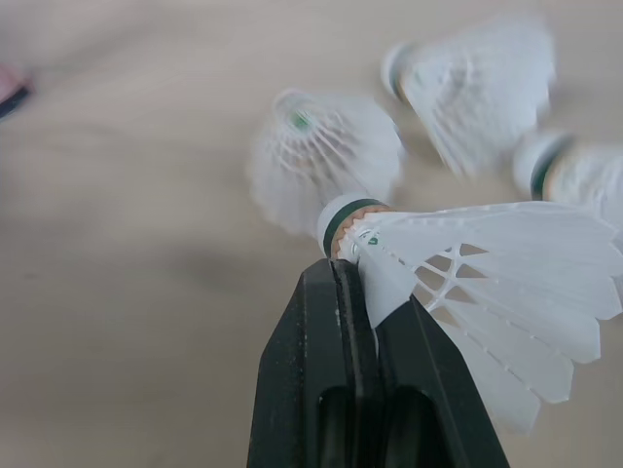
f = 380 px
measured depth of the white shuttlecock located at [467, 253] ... 107 millimetres
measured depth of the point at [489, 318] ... 103 millimetres
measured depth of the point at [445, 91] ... 196 millimetres
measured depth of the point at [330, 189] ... 179 millimetres
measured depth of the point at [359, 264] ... 85 millimetres
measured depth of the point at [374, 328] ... 66 millimetres
